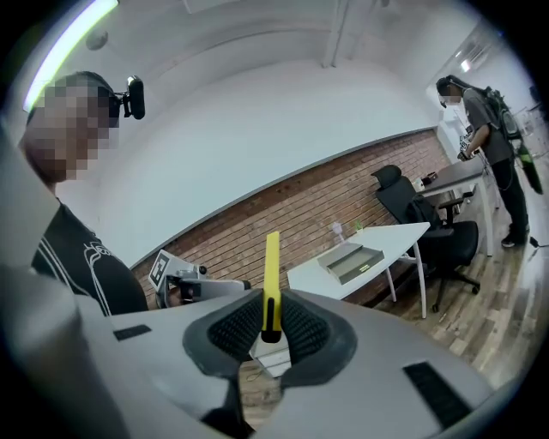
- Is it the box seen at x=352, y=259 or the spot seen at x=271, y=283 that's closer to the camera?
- the spot seen at x=271, y=283
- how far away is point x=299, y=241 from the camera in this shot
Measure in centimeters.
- approximately 101.9 cm
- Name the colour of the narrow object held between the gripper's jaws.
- The narrow object in the gripper is yellow.
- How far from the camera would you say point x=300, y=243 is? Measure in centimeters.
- approximately 101.7 cm
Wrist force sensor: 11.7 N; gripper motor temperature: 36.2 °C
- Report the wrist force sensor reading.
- 11.7 N
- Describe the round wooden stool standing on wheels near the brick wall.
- It is not a round wooden stool but a black office chair with a backrest and armrests.
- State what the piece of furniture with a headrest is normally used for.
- It is normally used for sitting on, usually while working at a desk.
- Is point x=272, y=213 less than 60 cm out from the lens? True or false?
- false
